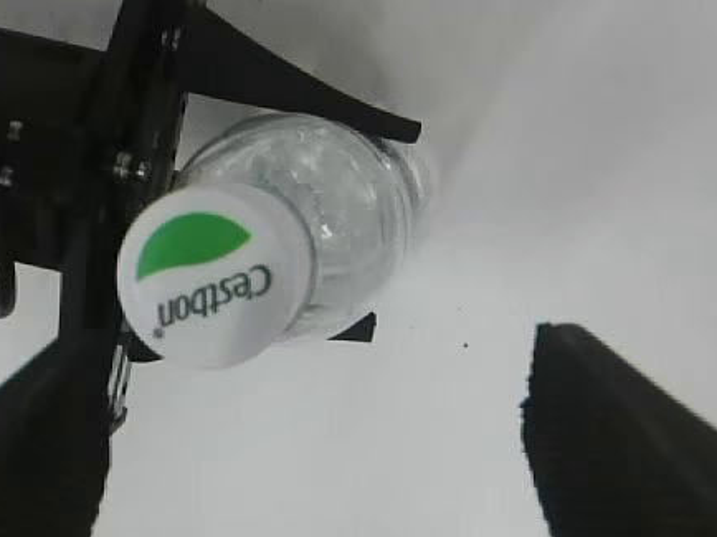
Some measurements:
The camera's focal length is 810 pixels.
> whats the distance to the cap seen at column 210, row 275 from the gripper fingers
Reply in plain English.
The cap seen at column 210, row 275 is located 34 mm from the end effector's fingertips.
